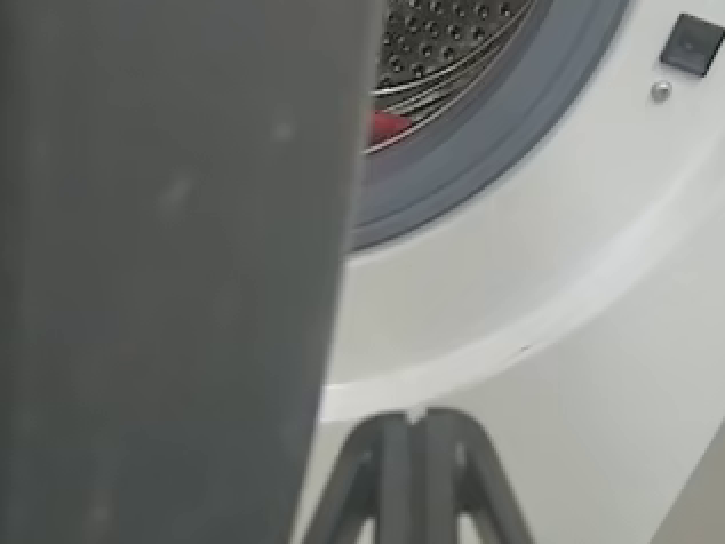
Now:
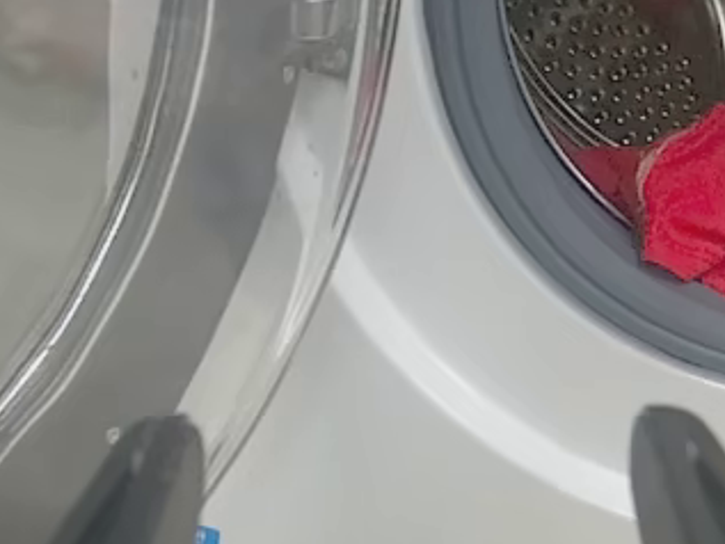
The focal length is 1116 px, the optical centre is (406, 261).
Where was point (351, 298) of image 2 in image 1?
out of view
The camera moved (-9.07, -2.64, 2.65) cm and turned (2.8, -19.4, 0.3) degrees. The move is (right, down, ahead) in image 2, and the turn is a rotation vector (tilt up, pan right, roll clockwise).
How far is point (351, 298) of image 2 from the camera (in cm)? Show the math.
Same point in image 1: out of view, so can't triangulate
Estimated depth ≈ 49.0 cm
